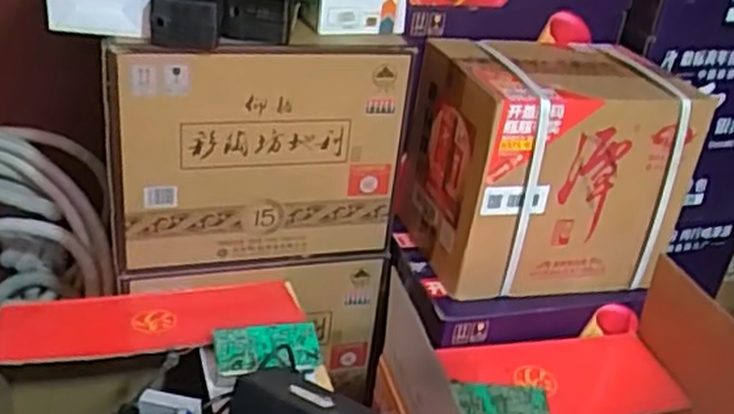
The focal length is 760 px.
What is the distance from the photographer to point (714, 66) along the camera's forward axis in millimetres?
1157

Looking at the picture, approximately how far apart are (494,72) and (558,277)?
296 mm

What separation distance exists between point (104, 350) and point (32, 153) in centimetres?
49.8

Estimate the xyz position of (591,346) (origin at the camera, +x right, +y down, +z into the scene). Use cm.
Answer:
(30.9, 19.2, 105.8)

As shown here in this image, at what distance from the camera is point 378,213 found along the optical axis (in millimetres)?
1091

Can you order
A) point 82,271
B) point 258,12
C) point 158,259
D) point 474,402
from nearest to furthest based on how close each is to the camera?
point 474,402 → point 258,12 → point 158,259 → point 82,271

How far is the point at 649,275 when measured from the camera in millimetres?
1065

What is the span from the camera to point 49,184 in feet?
4.16

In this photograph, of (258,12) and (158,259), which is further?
(158,259)

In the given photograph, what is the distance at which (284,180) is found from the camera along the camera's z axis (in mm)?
1024

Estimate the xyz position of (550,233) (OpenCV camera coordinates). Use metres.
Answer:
(0.240, 0.034, 1.002)

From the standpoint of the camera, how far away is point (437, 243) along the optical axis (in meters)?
1.04

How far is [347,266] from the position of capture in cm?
112.7

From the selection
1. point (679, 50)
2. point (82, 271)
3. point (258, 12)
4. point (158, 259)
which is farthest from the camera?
point (82, 271)

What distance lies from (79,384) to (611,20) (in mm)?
917

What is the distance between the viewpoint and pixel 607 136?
932 mm

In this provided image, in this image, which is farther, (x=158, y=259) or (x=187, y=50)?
(x=158, y=259)

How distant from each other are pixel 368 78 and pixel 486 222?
23.9 cm

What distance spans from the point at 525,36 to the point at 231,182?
475 millimetres

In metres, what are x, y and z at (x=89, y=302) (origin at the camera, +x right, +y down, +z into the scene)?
(-0.359, 0.124, 0.990)

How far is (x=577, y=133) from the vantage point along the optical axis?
922mm

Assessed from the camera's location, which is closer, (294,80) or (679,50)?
(294,80)

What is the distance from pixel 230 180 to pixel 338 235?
185 millimetres
